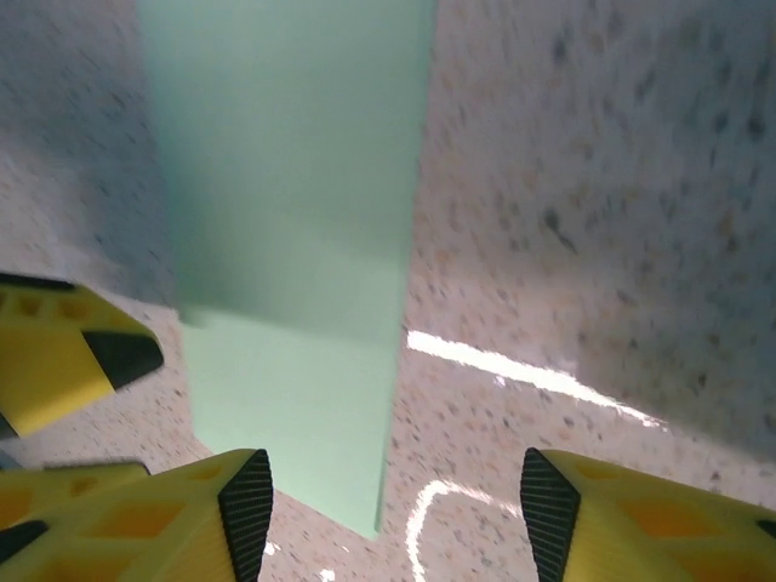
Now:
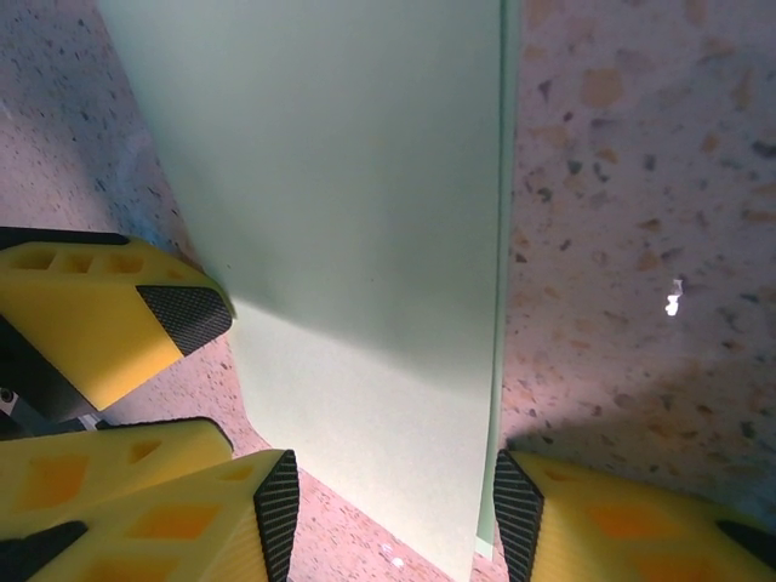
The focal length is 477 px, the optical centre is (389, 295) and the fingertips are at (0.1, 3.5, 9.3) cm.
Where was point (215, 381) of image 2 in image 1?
[163, 406]
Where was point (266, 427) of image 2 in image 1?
[212, 443]
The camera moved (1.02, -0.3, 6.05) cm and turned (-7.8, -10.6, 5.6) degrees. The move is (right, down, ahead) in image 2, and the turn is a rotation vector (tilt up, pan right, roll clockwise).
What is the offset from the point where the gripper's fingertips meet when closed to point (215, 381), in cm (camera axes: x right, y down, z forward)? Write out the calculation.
Match in image 1: (163, 406)
Lens distortion: small
Without the rotation = (163, 406) rotated by (7.8, 10.6, -5.6) degrees = (275, 350)
Parallax in x = 275 - 215 = 60 px
Pixels from centre = 275 - 389 = -114 px
Depth = (focal length * move right - pixels from centre * move ahead) / parallax = (477 * 1.02 - (-114) * 6.05) / 60 = (486.54 - (-689.7)) / 60 = 1176.24 / 60 = 19.6 cm
Right of the camera = (x - centre x) * depth / focal length = (215 - 389) * 19.6 / 477 = -7.1 cm
Down from the camera = (y - centre y) * depth / focal length = (381 - 295) * 19.6 / 477 = 3.5 cm
From the fingertips = (right, down, depth) - fingertips = (-7.1, 3.5, 19.6) - (0.1, 3.5, 9.3) = (-7.2, 0.0, 10.3) cm
Between the fingers? no
